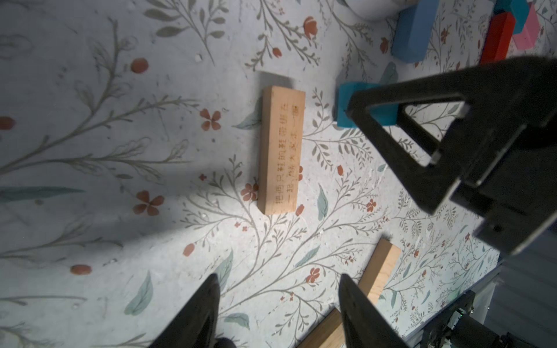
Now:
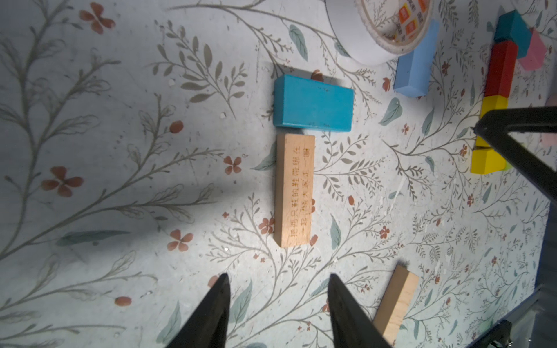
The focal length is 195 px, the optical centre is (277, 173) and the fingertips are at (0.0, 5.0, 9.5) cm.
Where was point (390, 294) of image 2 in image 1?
[373, 266]
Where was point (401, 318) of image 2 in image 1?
[381, 289]
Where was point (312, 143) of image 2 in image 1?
[302, 101]
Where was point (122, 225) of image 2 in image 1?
[74, 182]
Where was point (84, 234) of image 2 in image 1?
[23, 190]
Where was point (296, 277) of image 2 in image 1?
[280, 247]
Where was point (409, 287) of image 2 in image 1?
[391, 259]
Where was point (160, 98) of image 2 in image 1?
[117, 25]
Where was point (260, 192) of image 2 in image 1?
[243, 155]
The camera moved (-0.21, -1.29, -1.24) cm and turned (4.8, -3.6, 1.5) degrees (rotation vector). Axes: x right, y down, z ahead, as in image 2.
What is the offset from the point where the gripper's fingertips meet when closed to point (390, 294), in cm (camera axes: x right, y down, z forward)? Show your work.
Same point in image 1: (373, 266)
Lens distortion: small
Corrected for the turn = (373, 266) rotated by (-4.8, 3.6, -1.5) degrees = (396, 288)
Disparity in x = 396 - 390 = 6 px, too small to triangulate
Estimated depth: about 21.2 cm
Right of the camera: about 12.3 cm
Down from the camera: about 12.4 cm
From the fingertips = (right, down, depth) - fingertips = (12.3, 12.4, 21.2) - (0.0, 5.0, 9.5) = (12.3, 7.4, 11.7) cm
If I closed now, would that point be between the fingertips? no
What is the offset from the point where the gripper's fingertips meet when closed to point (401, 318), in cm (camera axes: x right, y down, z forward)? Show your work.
Same point in image 1: (381, 289)
Lens distortion: small
Corrected for the turn = (381, 289) rotated by (-4.8, 3.6, -1.5) degrees = (407, 314)
Disparity in x = 407 - 401 = 6 px, too small to triangulate
Estimated depth: about 21.4 cm
Right of the camera: about 13.6 cm
Down from the camera: about 15.0 cm
From the fingertips = (right, down, depth) - fingertips = (13.6, 15.0, 21.4) - (0.0, 5.0, 9.5) = (13.6, 10.0, 11.9) cm
If I closed now, would that point be between the fingertips? no
